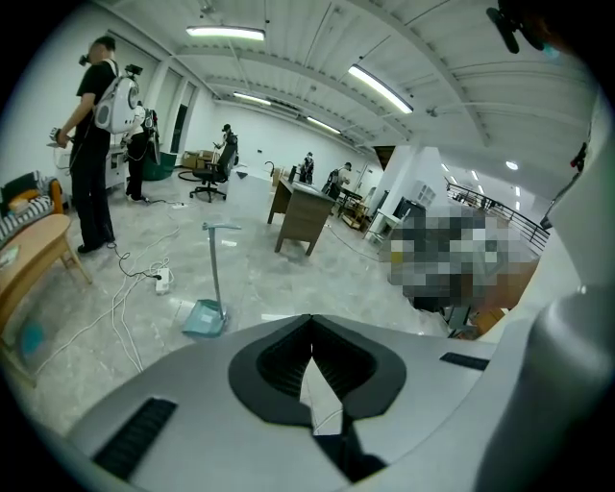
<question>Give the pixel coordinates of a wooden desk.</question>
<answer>(303, 216)</answer>
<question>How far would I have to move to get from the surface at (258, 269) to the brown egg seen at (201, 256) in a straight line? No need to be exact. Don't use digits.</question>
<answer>no brown egg visible</answer>
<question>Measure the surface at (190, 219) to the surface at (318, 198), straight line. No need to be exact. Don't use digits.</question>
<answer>one hundred fifty-eight centimetres</answer>
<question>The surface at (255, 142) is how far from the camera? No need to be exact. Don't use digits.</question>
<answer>four hundred fifty-one centimetres</answer>
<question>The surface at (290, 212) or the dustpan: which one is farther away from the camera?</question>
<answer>the surface at (290, 212)</answer>
